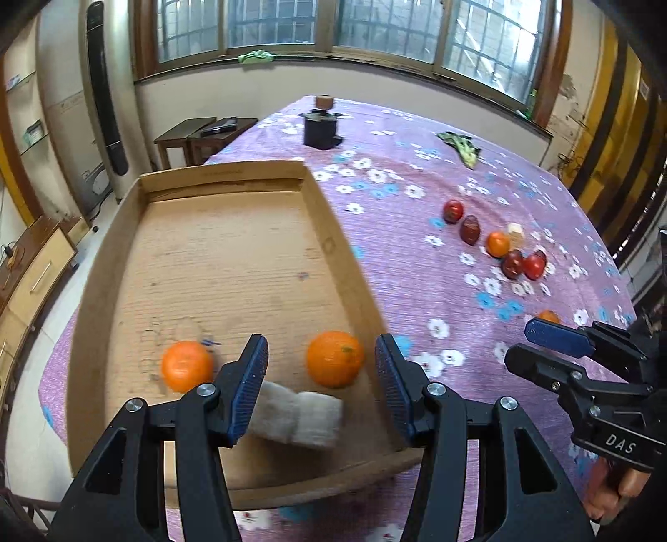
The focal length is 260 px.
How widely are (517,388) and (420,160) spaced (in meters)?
0.393

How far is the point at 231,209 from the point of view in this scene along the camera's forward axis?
261 mm

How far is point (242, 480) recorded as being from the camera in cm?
11.0

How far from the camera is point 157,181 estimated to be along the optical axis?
237mm

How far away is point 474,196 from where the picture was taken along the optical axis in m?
0.318

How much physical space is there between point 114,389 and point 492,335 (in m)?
0.312

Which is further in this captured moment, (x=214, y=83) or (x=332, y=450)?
(x=214, y=83)

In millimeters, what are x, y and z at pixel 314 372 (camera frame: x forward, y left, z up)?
(145, 4, -58)

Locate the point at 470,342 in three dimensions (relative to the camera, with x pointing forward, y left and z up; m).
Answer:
(0.190, -0.129, -0.059)

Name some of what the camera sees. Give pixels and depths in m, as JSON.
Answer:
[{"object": "whitish wrapped fruit", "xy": [300, 417], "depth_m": 0.121}, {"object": "cardboard tray", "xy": [234, 249], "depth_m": 0.223}, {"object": "green vegetable", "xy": [460, 146], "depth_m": 0.458}, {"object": "brown cap", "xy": [324, 103], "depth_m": 0.350}]

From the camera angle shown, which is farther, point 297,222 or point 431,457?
point 297,222

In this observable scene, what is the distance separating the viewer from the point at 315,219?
260 mm

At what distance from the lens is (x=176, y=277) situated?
0.193 meters

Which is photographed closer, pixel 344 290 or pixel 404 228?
pixel 344 290

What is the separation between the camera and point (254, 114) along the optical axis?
1.299 metres

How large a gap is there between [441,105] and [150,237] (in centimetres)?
144.4

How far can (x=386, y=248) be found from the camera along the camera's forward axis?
0.836 feet

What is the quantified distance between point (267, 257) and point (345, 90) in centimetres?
132.6
